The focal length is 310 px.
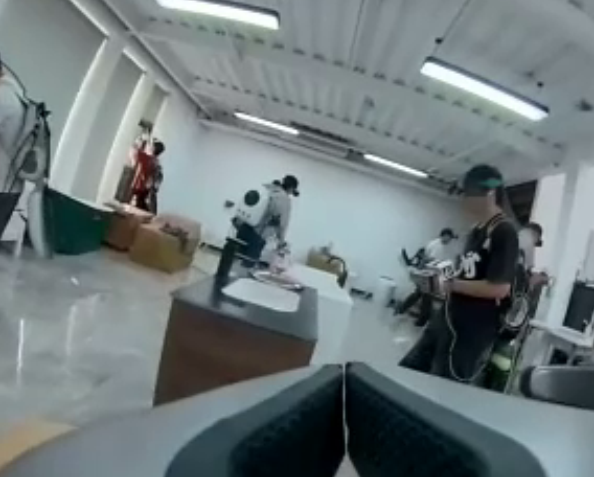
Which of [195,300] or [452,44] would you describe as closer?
[195,300]

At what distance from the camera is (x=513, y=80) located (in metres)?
2.356

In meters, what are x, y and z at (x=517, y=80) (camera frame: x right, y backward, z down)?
(2.056, -2.319, -1.492)

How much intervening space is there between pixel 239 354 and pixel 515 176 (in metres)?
4.589

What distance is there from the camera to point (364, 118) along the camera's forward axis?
455.4cm

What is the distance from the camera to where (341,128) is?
4.745 meters

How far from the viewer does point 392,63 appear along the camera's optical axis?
9.606 ft

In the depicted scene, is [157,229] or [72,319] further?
[157,229]

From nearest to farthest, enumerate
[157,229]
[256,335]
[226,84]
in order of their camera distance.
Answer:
[256,335] < [157,229] < [226,84]

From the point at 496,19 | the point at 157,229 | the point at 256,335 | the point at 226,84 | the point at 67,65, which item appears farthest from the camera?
the point at 226,84

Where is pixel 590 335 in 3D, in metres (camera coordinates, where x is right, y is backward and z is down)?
(2.773, -2.221, 1.012)

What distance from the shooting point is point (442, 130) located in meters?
3.983

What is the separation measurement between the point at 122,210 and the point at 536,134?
17.955 feet

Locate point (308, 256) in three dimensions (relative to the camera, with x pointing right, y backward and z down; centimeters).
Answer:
(18.2, -514.5, 29.1)

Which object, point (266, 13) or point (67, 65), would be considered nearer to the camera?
point (266, 13)

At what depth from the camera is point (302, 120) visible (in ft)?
15.658

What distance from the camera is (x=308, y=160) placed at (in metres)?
5.029

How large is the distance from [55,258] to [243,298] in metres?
2.930

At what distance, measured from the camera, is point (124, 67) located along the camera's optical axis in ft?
12.686

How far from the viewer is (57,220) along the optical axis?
2.949m

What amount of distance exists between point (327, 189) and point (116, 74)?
3550mm

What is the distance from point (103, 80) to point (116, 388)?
362.8 cm

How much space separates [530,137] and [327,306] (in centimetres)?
330.0
